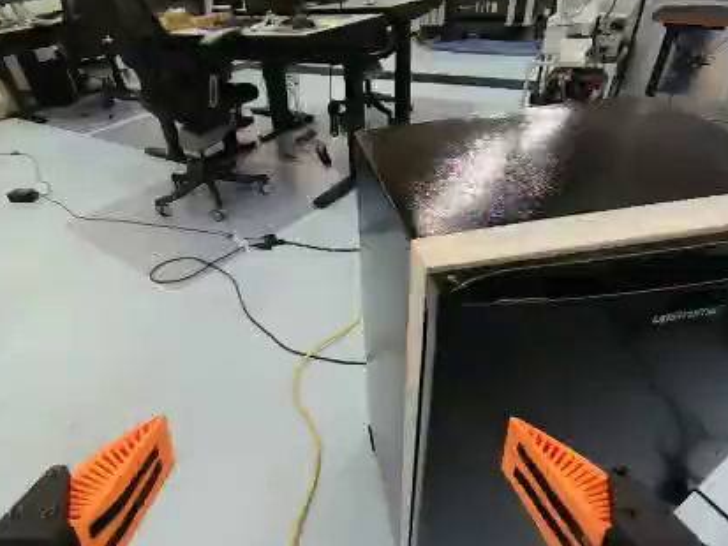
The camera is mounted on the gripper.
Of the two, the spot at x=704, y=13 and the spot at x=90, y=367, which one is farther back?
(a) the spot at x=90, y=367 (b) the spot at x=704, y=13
b
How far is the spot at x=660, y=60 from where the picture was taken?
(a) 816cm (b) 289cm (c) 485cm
b
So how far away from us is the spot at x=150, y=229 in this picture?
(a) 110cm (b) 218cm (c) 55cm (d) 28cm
b
